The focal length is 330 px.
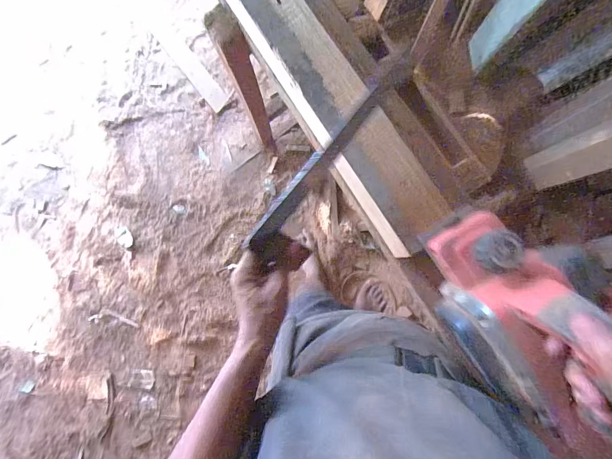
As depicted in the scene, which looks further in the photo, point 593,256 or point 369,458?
point 593,256

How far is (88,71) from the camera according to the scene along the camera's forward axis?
1370 millimetres

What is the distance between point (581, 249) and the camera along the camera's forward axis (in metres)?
1.041

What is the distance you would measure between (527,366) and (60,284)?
1577mm

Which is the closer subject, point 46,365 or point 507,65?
point 507,65

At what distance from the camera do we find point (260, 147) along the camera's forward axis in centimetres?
128.8

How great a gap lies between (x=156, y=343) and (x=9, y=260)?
70.3 cm

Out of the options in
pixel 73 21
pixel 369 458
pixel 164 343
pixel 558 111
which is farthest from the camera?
pixel 73 21

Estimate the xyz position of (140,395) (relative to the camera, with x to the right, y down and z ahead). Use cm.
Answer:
(-64.7, 65.1, 128.1)

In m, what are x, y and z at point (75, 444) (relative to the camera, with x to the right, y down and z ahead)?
(-0.893, 0.835, 1.270)

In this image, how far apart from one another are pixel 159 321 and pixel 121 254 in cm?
31.3

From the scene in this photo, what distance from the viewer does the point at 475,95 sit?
44.56 inches

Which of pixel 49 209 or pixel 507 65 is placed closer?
pixel 507 65

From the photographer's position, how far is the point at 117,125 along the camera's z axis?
135.7 cm

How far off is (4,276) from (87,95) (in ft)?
2.705

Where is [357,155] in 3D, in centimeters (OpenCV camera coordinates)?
(6.6, -9.6, 42.2)

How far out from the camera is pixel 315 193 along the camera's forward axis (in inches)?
49.23

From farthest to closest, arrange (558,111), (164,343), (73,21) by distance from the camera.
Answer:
(73,21), (164,343), (558,111)

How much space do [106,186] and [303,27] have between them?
120.5cm

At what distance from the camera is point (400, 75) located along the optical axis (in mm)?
555

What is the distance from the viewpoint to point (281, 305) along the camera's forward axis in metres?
0.412

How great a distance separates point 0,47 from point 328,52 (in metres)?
1.791

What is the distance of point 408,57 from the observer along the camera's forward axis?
1.086m
